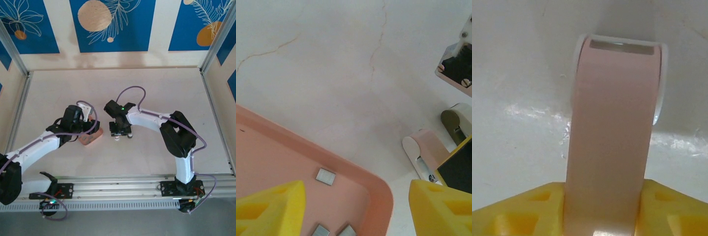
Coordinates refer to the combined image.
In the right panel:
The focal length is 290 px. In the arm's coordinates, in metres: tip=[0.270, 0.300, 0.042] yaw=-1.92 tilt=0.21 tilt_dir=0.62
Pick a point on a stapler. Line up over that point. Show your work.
Stapler: at (610, 129)
Spot straight below the gripper: (601, 195)
Offset right in the image ≈ 0.004 m
Offset up in the image ≈ 0.028 m
Image right, in the arm's axes = (cos(yaw), sin(yaw)) = (cos(-1.92), sin(-1.92)) = (-0.342, -0.940)
Image up, in the arm's axes = (-sin(yaw), cos(yaw)) = (0.940, -0.342)
Move = offset right * image right + offset up * image up = 0.004 * (-0.342, -0.940) + 0.028 * (0.940, -0.342) = (0.025, -0.013) m
Goal = tip + move = (0.270, 0.300) + (0.025, -0.013) = (0.295, 0.287) m
Distance to move = sqrt(0.025^2 + (-0.013)^2) = 0.028 m
Already lined up (within 0.02 m)? 0.028 >= 0.02, so no
